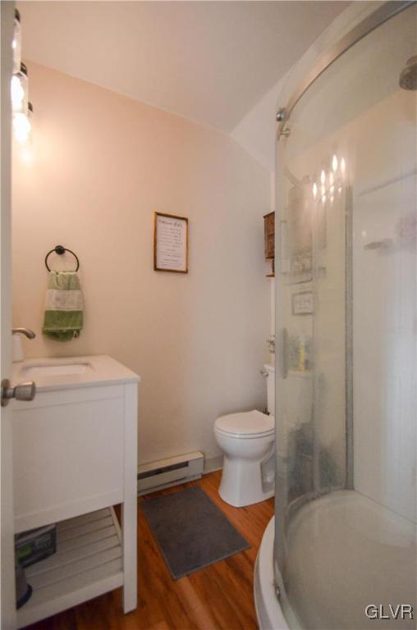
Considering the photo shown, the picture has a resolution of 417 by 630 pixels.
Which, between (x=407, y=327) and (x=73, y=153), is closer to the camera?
(x=407, y=327)

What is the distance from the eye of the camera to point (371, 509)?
3.96 ft

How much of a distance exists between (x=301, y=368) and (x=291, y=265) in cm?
42

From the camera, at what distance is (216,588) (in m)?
1.07

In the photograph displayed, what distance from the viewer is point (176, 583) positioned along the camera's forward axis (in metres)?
1.09

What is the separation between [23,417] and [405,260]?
1.55 m

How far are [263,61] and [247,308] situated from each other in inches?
57.6

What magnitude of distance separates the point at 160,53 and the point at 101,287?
128cm

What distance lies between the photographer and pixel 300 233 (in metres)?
1.07

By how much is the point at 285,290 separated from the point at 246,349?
1049mm

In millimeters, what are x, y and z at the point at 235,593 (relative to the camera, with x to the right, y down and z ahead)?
(105, 1094, 1051)

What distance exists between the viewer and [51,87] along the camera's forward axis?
58.0 inches

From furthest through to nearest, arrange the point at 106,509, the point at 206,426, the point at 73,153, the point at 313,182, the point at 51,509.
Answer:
the point at 206,426
the point at 73,153
the point at 106,509
the point at 313,182
the point at 51,509

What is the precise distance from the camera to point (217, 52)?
1.39 meters

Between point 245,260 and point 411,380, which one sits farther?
point 245,260

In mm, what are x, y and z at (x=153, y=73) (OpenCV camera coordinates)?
(-315, -1373, 1520)

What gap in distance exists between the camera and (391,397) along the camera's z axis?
1.25m

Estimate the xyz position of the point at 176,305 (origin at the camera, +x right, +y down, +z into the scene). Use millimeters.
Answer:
(-220, -64, 1815)

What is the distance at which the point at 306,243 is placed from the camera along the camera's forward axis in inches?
42.1

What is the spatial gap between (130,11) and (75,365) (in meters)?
1.66

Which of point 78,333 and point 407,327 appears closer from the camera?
point 407,327

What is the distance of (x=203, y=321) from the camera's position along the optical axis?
1.90 m

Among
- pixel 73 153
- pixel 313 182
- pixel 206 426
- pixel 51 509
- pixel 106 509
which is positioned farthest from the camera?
pixel 206 426
